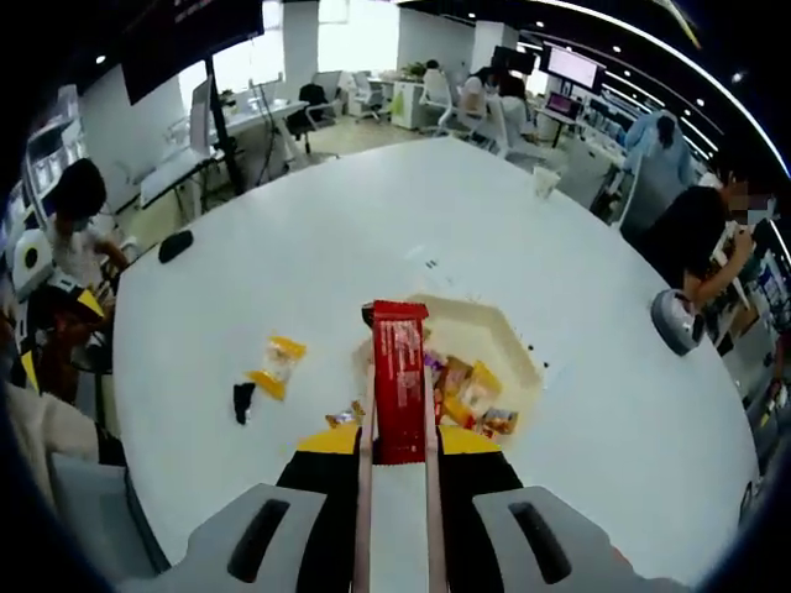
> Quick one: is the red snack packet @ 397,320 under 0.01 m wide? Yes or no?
no
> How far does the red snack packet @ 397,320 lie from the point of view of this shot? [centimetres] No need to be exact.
14
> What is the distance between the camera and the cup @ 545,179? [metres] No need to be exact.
0.55
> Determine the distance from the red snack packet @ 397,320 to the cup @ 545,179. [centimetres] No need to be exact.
65
